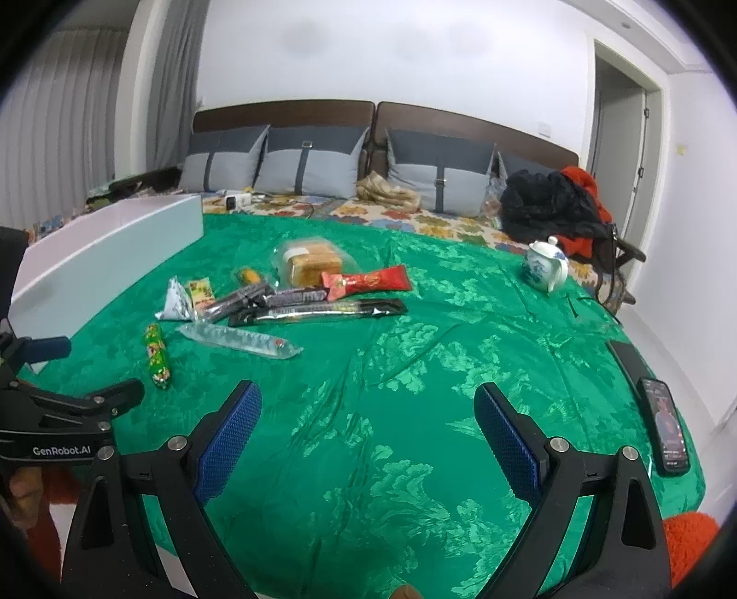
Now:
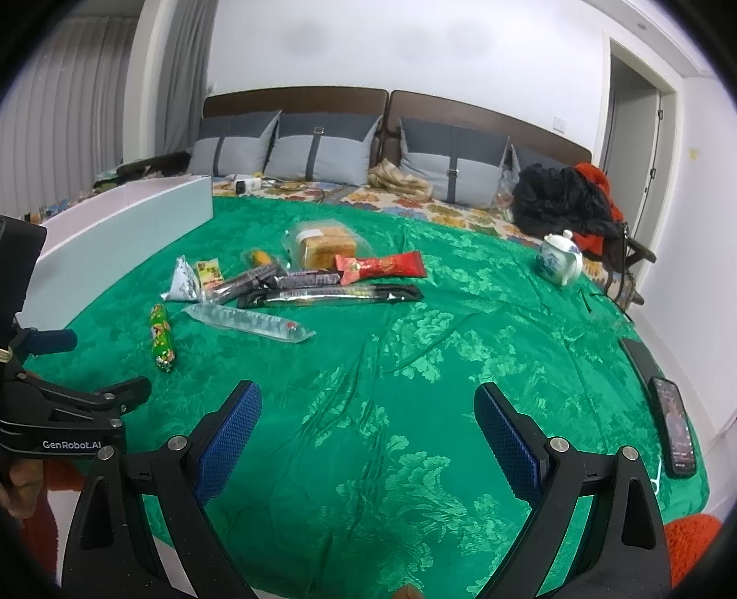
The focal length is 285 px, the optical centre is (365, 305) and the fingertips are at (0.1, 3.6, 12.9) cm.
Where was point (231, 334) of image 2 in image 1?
[223, 352]
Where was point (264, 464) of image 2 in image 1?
[256, 473]
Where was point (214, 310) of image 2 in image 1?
[206, 329]
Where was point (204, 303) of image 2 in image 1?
[196, 322]
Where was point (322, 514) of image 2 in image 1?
[311, 520]
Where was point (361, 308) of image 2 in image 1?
[347, 323]
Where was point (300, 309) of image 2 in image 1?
[288, 326]
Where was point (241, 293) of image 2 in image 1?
[231, 311]
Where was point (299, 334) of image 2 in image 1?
[287, 350]
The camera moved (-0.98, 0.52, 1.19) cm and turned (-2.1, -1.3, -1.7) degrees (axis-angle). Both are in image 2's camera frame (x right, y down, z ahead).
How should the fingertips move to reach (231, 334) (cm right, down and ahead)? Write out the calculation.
Match in image 1: (223, 352)
Lens distortion: too large to triangulate
Depth by eye ~ 26.2 cm
Right of the camera ~ -13.4 cm
Down from the camera ~ 2.9 cm
Offset = (right, down, depth) - fingertips = (-13.4, 2.9, 26.2) - (0.1, 3.6, 12.9) = (-13.5, -0.7, 13.3) cm
If I closed now, would that point be between the fingertips? no
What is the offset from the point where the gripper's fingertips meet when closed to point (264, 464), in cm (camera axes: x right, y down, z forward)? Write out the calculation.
Match in image 1: (256, 473)
Lens distortion: too large to triangulate
Depth by eye ~ 16.2 cm
Right of the camera ~ -6.8 cm
Down from the camera ~ 10.8 cm
Offset = (right, down, depth) - fingertips = (-6.8, 10.8, 16.2) - (0.1, 3.6, 12.9) = (-6.9, 7.2, 3.3) cm
If I closed now, would that point be between the fingertips? no
